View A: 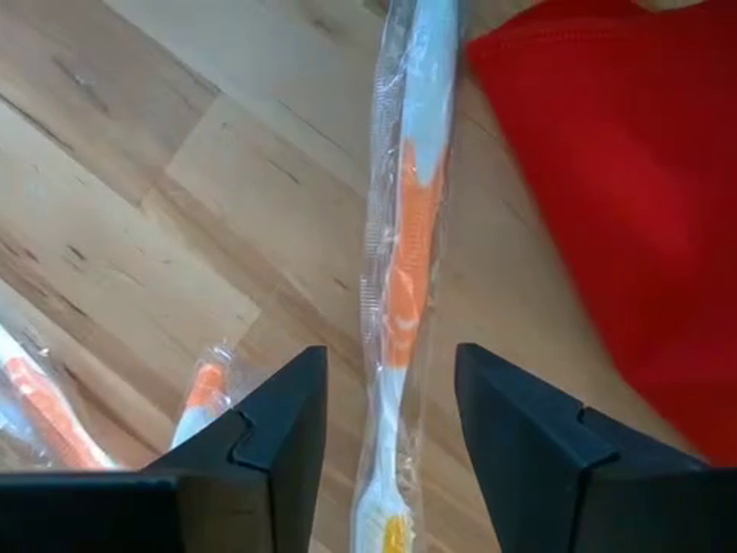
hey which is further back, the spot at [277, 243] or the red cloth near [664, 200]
the spot at [277, 243]

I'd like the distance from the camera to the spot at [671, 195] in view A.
approximately 123 mm

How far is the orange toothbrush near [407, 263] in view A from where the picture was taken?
approximately 136 mm

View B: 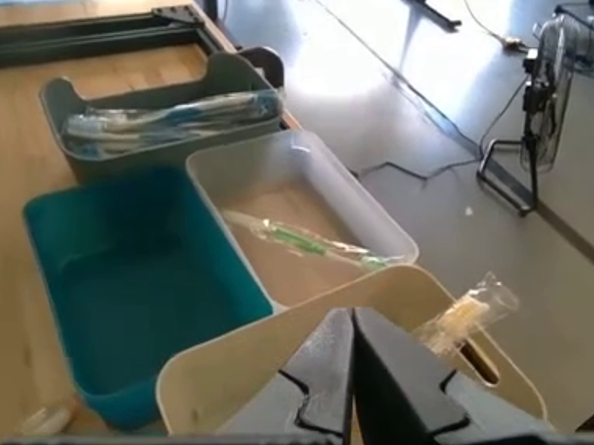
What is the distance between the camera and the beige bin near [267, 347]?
approximately 319 mm

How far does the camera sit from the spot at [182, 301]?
approximately 410 mm

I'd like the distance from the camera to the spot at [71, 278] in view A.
approximately 148 mm

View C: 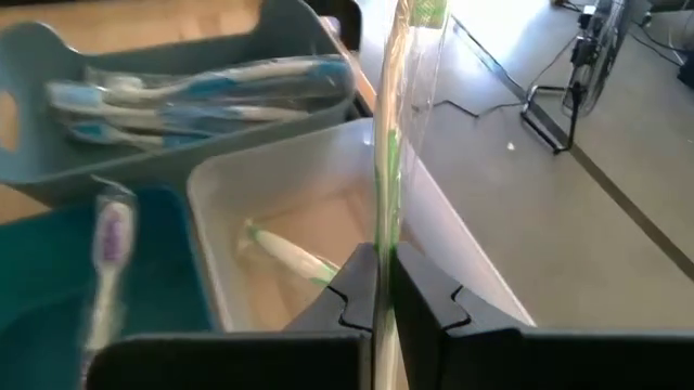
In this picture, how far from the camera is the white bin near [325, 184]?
approximately 249 mm

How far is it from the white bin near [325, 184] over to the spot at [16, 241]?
approximately 168 mm

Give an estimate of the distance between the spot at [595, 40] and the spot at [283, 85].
approximately 1583 mm

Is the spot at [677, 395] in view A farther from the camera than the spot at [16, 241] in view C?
no

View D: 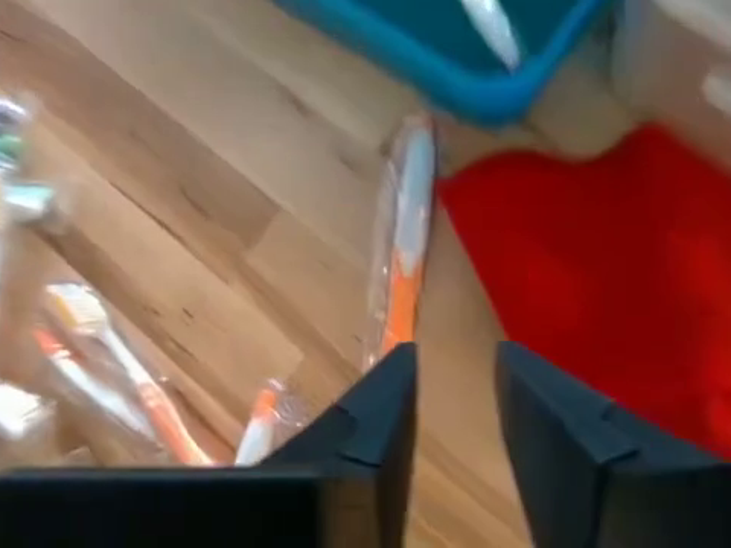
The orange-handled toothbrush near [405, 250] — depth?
approximately 200 mm

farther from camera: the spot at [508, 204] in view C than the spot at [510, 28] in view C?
no

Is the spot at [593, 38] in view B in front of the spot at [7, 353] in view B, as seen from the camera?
no

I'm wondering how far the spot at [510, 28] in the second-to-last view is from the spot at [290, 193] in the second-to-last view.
approximately 2407 mm

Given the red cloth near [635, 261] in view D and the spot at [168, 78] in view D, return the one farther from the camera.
the spot at [168, 78] in view D

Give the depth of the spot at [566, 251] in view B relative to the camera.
approximately 1735 mm

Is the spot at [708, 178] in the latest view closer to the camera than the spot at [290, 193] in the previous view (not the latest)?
yes

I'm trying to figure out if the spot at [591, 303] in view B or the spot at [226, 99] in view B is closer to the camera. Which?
the spot at [226, 99] in view B

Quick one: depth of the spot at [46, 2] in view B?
approximately 755 mm

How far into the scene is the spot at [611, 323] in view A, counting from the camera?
approximately 130 mm

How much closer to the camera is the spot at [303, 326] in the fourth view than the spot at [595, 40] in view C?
1133 mm

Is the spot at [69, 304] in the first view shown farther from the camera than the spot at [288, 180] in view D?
no

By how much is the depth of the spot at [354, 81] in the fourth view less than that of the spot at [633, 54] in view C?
1915 mm

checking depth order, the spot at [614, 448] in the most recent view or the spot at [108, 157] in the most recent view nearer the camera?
the spot at [614, 448] in the most recent view

